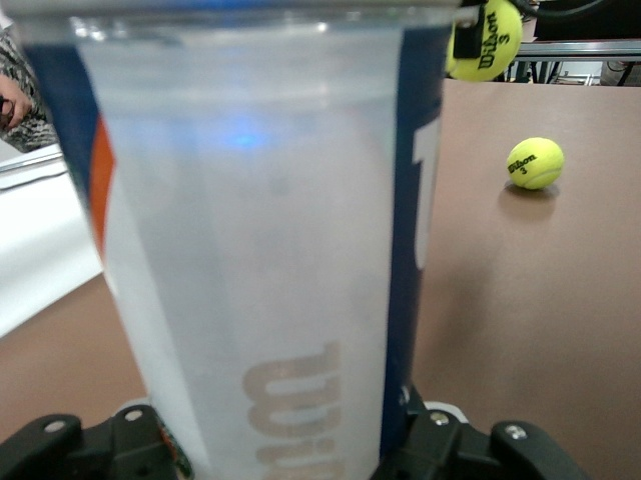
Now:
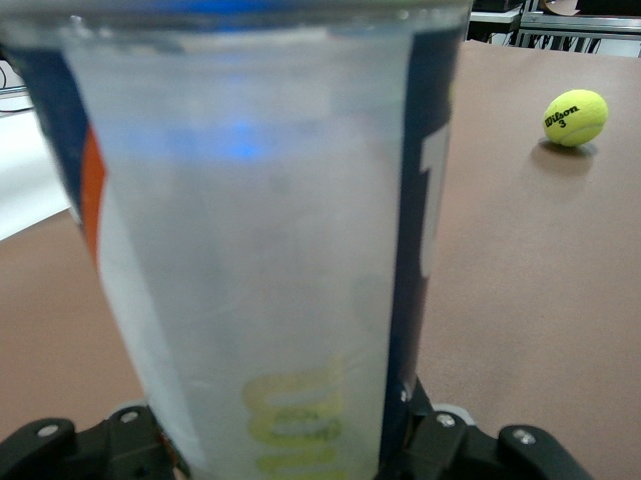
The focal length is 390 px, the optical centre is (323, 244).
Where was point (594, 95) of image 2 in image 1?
[549, 143]
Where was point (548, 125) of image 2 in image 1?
[511, 172]
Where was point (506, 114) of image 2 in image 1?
[473, 157]
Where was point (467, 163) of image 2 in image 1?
[438, 214]
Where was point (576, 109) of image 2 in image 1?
[534, 157]
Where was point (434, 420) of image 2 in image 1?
on the gripper
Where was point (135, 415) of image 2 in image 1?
on the gripper
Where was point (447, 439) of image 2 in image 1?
on the gripper
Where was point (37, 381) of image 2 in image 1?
out of view
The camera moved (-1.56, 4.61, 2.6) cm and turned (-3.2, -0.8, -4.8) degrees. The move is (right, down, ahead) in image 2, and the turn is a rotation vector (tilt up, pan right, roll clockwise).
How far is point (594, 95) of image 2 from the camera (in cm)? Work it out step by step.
In image 1: (549, 143)
Lens distortion: small
Corrected for the turn = (549, 143) rotated by (3.2, 0.8, 4.8) degrees = (569, 139)
Disparity in y = 139 - 95 = 44 px
Pixels from centre = 139 - 244 = -105 px
Depth = (focal length * move down - pixels from centre * move ahead) / disparity = (390 * 4.61 - (-105) * 2.6) / 44 = (1797.9 - (-273)) / 44 = 2070.9 / 44 = 47.1 cm
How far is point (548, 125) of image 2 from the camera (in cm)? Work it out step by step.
In image 1: (511, 172)
Lens distortion: small
Corrected for the turn = (511, 172) rotated by (3.2, 0.8, 4.8) degrees = (526, 165)
Disparity in y = 165 - 125 = 40 px
Pixels from centre = 165 - 244 = -79 px
Depth = (focal length * move down - pixels from centre * move ahead) / disparity = (390 * 4.61 - (-79) * 2.6) / 40 = (1797.9 - (-205.4)) / 40 = 2003.3 / 40 = 50.1 cm
